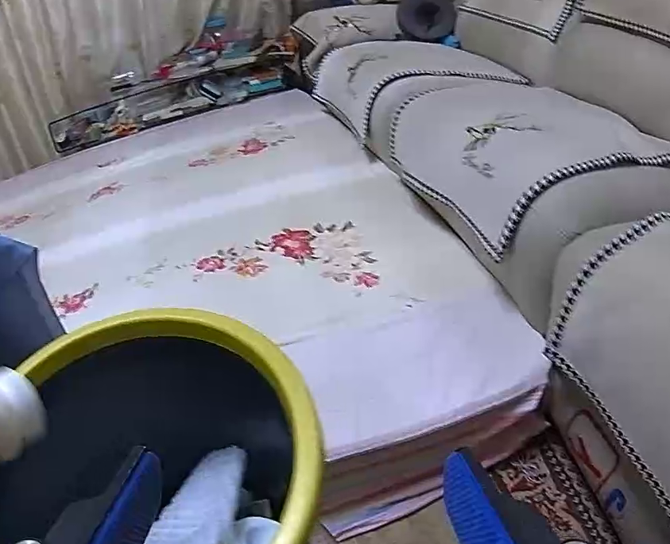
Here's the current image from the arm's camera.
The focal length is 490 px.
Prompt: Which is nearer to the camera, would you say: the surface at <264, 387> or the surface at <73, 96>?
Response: surface at <264, 387>

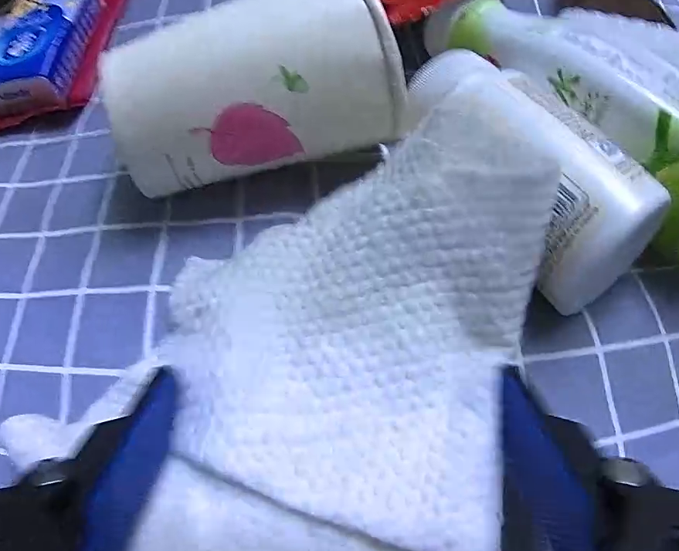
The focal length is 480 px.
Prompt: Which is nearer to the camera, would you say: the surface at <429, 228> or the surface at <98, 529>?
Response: surface at <98, 529>

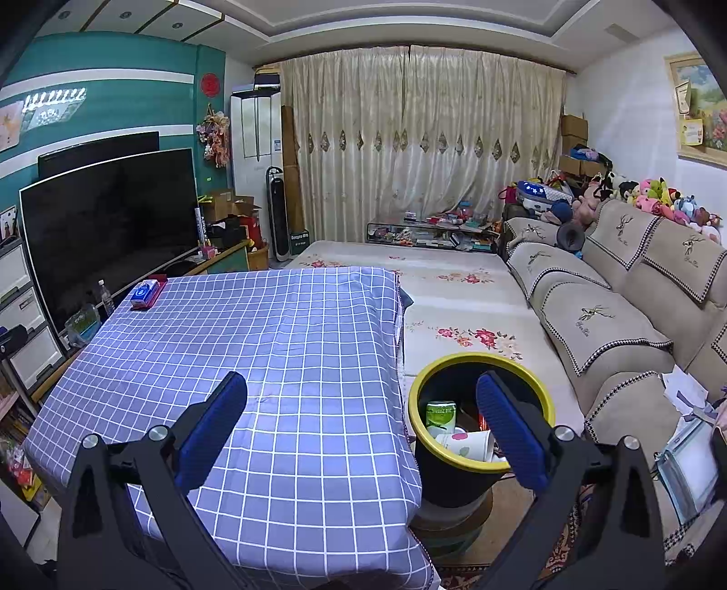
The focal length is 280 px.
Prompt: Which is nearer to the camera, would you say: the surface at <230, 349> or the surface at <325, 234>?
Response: surface at <230, 349>

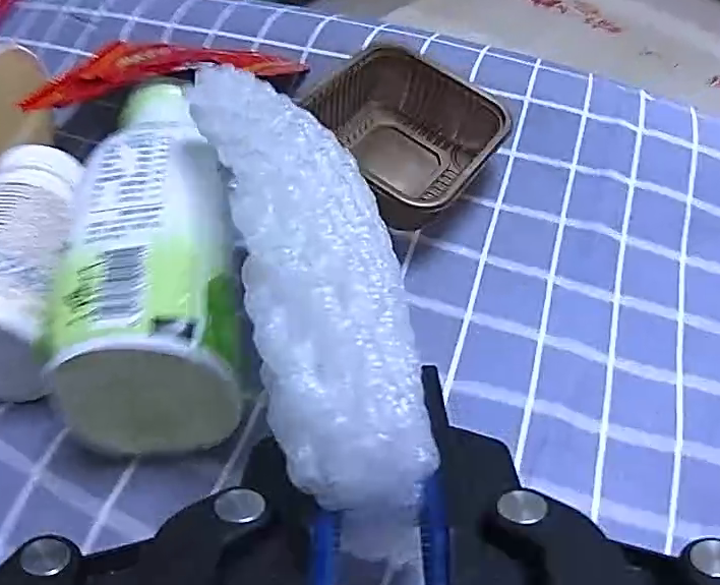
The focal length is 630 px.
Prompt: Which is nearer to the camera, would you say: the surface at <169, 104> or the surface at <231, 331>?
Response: surface at <231, 331>

